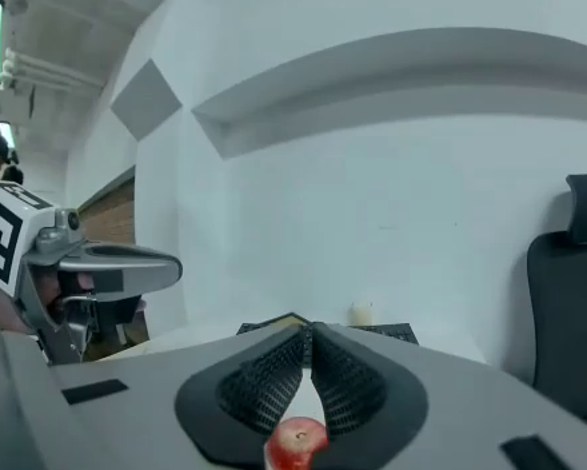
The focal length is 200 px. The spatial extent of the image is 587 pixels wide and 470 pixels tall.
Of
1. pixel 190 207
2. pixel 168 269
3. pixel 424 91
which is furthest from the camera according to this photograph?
pixel 190 207

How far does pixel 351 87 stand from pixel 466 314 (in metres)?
0.720

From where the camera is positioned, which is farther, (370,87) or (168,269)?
(370,87)

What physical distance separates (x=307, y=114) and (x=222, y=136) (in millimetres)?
370

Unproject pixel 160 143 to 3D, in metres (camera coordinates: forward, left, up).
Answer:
(0.654, 0.511, 0.339)

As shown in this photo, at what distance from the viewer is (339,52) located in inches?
14.96

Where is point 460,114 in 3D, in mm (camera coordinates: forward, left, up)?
(372, -433, 310)

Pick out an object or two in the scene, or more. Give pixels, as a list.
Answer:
- apple (296, 445)

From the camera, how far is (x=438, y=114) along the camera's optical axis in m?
0.401

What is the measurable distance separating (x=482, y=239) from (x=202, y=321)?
844mm

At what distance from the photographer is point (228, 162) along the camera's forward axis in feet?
2.419

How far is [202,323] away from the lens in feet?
1.950

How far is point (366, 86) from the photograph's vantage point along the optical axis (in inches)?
18.80

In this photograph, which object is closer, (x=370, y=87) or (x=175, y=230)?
(x=370, y=87)

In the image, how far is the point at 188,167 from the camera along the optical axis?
2.053 ft

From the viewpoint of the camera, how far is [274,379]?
0.081m

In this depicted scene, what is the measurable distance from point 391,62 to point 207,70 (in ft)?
1.981

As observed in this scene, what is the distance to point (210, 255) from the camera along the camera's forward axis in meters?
0.710
